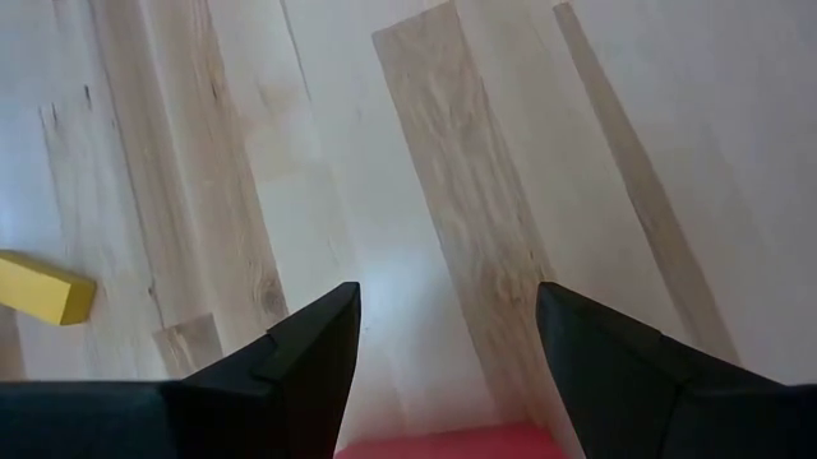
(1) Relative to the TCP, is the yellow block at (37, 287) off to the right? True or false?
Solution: False.
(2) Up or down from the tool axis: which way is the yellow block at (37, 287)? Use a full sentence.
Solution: In gripper coordinates, the vertical direction toward the yellow block at (37, 287) is down.
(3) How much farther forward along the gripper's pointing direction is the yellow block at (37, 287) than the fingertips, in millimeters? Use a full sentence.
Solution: The forward distance from the fingertips along the approach axis to the yellow block at (37, 287) is 110 mm.
